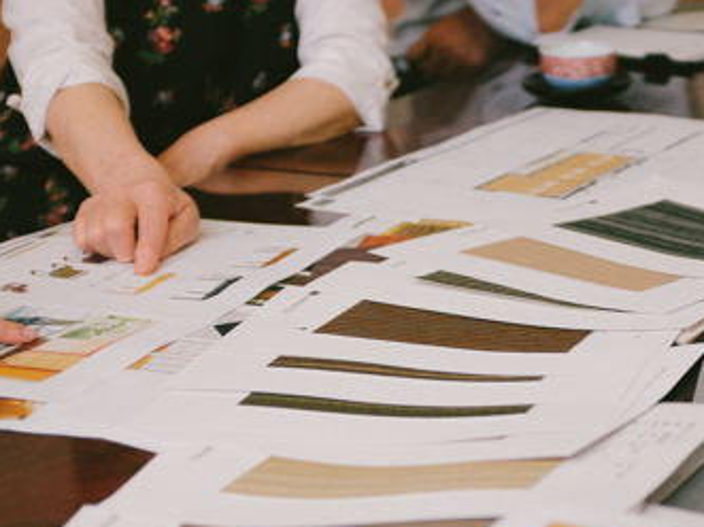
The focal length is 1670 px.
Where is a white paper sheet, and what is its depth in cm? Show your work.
Pixel: (405, 417)
Endpoints: (132, 426), (694, 362)
Span in the image = √((694 − 132)² + (426 − 362)²) = 566 px
Real span ≈ 31.4 cm
Depth = focal length × real span / span in the image = 1670 × 31.4 / 566 = 92.6 cm
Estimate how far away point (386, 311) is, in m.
1.08
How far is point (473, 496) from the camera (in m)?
0.83
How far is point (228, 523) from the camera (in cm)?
83.0
